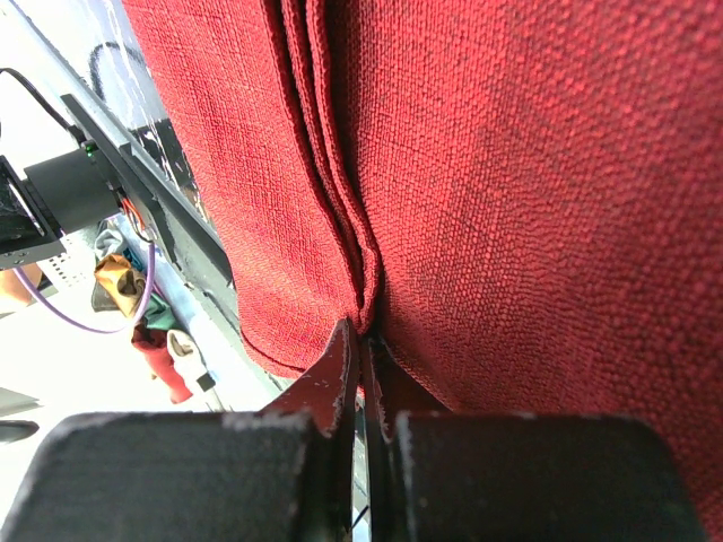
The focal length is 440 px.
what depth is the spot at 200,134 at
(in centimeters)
12.2 cm
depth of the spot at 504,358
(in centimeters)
9.5 cm
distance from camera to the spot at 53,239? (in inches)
14.3 in
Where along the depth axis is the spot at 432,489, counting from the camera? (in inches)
1.2 in
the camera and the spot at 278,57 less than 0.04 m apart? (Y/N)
N
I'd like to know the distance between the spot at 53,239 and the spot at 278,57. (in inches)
14.4 in
